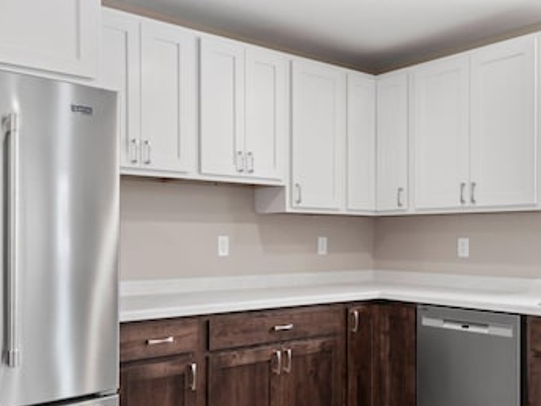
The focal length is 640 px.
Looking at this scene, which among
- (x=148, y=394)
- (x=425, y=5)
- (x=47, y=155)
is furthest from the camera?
(x=425, y=5)

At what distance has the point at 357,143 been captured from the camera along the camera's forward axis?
399 centimetres

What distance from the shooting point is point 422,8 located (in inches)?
132

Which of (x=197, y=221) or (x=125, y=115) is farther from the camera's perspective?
(x=197, y=221)

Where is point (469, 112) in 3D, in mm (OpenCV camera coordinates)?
(1108, -501, 3529)

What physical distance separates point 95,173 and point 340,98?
6.44ft

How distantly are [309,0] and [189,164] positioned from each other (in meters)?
1.03

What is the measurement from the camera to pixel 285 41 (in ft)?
12.9

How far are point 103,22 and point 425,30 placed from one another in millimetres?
1830

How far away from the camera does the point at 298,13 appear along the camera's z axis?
3453 mm

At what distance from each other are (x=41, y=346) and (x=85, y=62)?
112 cm

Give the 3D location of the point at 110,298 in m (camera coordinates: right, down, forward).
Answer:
(-0.59, 0.36, 2.38)

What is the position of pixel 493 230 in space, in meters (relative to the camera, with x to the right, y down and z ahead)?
(1.32, 0.16, 3.72)

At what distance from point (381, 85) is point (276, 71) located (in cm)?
82

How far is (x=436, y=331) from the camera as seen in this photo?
3.17 m

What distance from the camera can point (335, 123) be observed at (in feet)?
12.7

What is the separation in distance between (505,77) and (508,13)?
1.15ft

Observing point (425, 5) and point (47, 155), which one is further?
point (425, 5)

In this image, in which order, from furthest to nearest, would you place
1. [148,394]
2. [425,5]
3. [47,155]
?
[425,5] > [148,394] > [47,155]

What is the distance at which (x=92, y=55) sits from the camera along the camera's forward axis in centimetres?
259

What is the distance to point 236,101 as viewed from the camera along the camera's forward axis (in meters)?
3.42

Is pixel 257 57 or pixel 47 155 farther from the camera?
pixel 257 57

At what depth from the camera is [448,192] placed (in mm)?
3628
